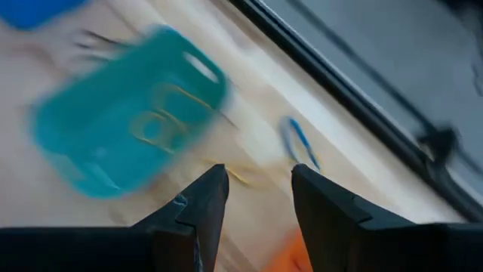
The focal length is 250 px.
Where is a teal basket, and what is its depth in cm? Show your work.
Pixel: (108, 162)
Edges: (105, 66), (165, 166)
Size in pixels = sqrt((165 - 105)^2 + (166 - 66)^2) = 117 px
Real size: about 10.7 cm
Distance from the camera = focal length * real size / size in pixels = 250 * 10.7 / 117 = 22.9 cm
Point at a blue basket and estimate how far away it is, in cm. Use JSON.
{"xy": [24, 13], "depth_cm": 25.5}
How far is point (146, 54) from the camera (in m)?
0.240
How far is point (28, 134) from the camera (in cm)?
23.7
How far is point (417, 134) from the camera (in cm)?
31.5
